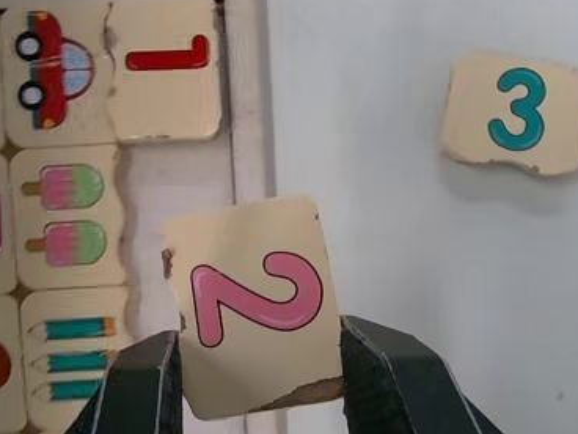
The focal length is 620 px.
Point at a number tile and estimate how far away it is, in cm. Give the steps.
Location: (517, 112)
Edges: (509, 162), (527, 59)
Size in the image = √((527 - 509)² + (162 - 59)²) = 105 px
Actual size ≈ 2.7 cm
Depth = focal length · actual size / size in the image = 620 · 2.7 / 105 = 15.9 cm
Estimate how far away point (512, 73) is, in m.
0.160
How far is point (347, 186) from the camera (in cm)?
16.3
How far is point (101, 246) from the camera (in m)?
0.158
